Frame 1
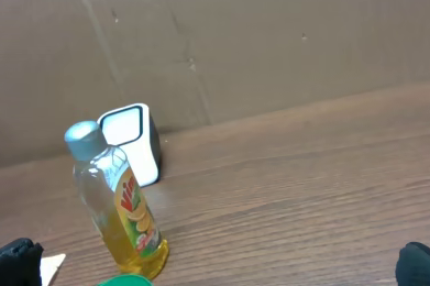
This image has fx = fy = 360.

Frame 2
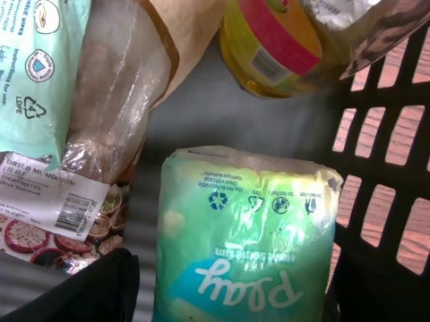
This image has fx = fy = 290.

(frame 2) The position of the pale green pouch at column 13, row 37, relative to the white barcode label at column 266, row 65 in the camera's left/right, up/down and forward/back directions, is 9.9 centimetres left, 0.8 centimetres up and 1.1 centimetres back.
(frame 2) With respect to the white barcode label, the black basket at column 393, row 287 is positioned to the right in the frame.
